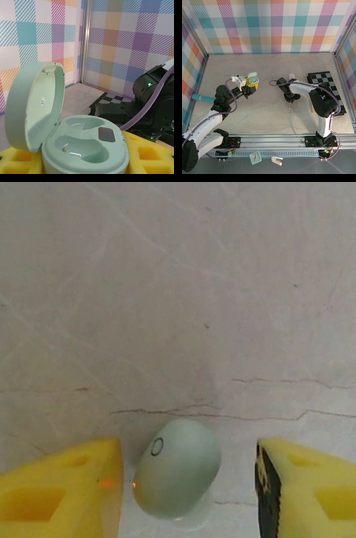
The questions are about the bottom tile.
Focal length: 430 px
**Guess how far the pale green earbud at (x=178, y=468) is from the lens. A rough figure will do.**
Roughly 9cm.

